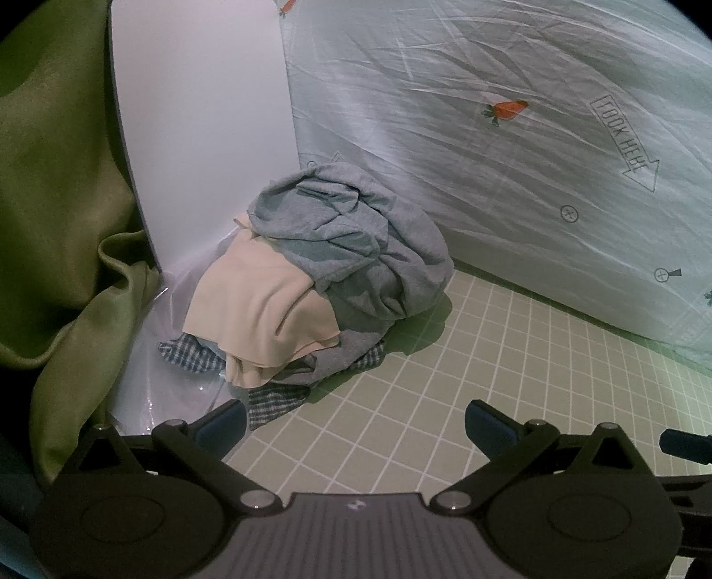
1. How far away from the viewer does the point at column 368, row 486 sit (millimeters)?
approximately 281 mm
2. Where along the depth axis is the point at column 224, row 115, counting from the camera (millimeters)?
approximately 437 mm
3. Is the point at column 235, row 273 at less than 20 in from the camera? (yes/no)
yes
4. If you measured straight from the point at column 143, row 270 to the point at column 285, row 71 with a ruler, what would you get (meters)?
approximately 0.411 m
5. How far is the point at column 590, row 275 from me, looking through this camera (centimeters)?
approximately 43.8 cm
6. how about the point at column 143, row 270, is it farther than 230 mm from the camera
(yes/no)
yes
